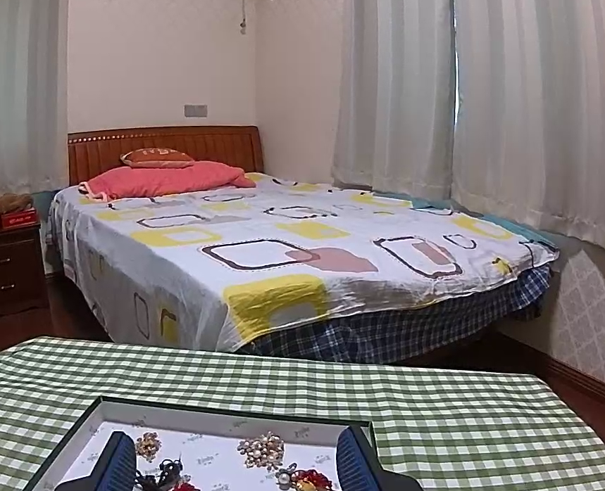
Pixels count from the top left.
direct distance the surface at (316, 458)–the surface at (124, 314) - 93 centimeters
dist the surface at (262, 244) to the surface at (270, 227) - 22 centimeters
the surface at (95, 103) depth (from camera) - 244 centimeters
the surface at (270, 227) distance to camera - 131 centimeters
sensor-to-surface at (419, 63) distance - 192 centimeters
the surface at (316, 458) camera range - 44 centimeters
